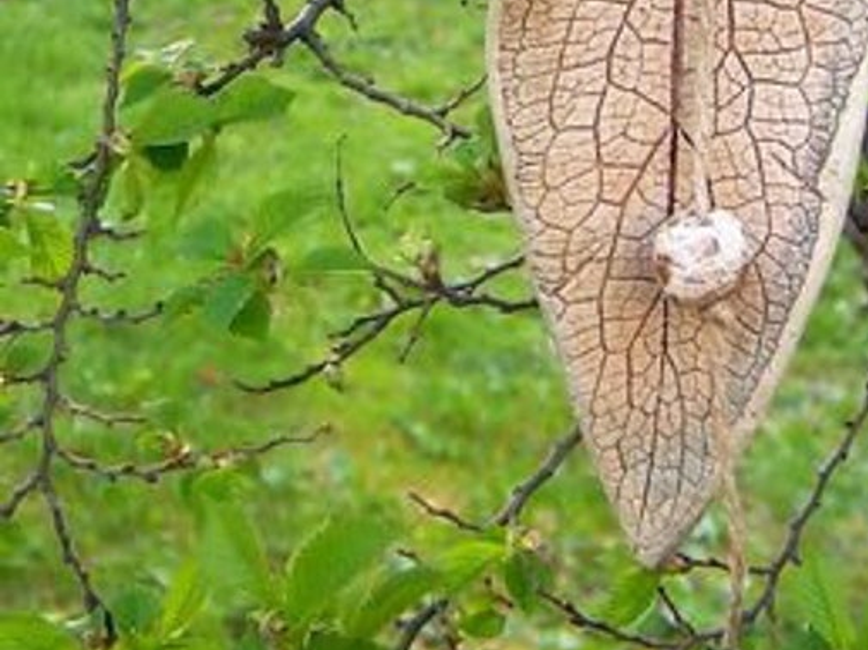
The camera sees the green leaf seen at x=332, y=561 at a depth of 684 mm.
